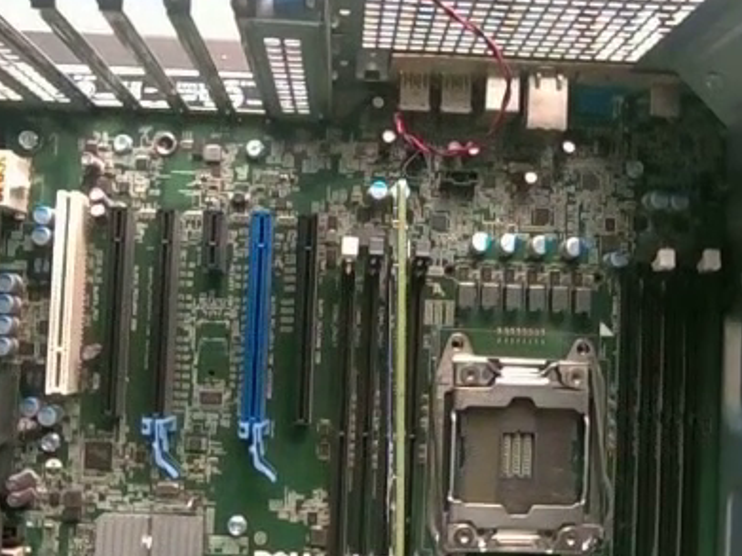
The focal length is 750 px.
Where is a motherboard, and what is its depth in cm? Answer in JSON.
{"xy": [310, 350], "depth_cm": 32.4}
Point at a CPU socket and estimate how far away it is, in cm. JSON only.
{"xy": [520, 482], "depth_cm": 32.5}
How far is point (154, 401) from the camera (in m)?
0.317
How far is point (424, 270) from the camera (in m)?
0.323
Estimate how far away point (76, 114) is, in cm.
33.0
